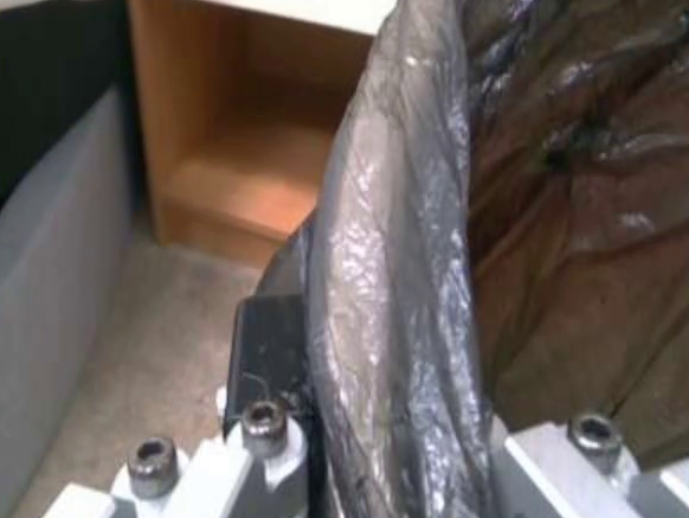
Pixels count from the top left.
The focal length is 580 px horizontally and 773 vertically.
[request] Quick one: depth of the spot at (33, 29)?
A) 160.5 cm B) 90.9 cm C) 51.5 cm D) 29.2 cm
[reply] C) 51.5 cm
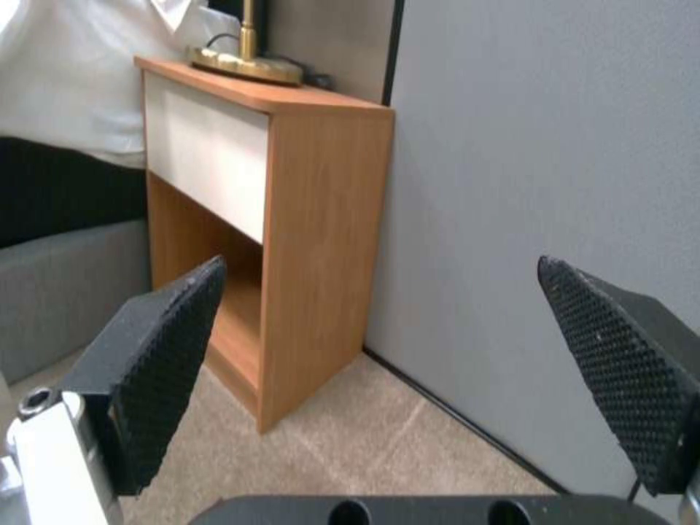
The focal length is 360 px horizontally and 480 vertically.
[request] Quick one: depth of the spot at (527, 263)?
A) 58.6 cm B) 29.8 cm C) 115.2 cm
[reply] A) 58.6 cm
